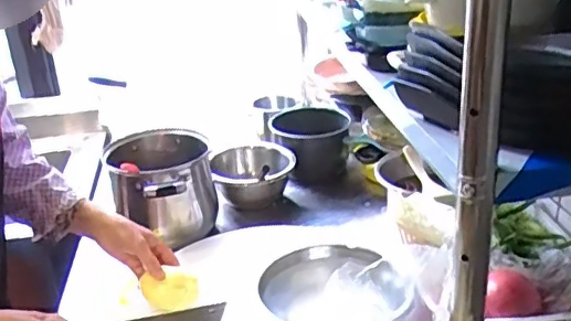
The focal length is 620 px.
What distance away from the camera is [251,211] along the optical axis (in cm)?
124.0

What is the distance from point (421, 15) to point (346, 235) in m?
0.521

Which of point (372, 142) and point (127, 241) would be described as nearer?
point (127, 241)

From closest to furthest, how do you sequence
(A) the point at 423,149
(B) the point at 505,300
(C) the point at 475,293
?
(C) the point at 475,293, (B) the point at 505,300, (A) the point at 423,149

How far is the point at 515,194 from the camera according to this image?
0.623 m

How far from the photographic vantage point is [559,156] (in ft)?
2.078

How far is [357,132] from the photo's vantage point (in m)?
1.345

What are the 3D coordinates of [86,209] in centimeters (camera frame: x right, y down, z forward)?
(-29.5, 7.2, 90.3)

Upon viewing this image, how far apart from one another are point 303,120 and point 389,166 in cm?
21.4

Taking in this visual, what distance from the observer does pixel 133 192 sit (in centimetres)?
107.2

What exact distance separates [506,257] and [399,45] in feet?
1.068

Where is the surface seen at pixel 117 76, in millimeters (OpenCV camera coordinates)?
(-442, -221, 1611)

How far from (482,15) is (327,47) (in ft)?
3.627

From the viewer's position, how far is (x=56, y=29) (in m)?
1.513

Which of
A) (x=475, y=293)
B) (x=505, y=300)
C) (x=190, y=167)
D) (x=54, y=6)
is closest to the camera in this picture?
(x=475, y=293)

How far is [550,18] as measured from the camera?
2.302 ft

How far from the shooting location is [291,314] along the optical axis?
0.810 metres

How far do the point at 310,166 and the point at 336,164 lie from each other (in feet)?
0.205

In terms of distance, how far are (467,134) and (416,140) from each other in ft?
1.999

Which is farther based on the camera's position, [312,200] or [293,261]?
[312,200]

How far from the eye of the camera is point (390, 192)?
3.930 feet

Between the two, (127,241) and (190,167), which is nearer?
(127,241)

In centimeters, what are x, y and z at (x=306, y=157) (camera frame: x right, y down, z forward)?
(4.5, -0.7, 132.5)
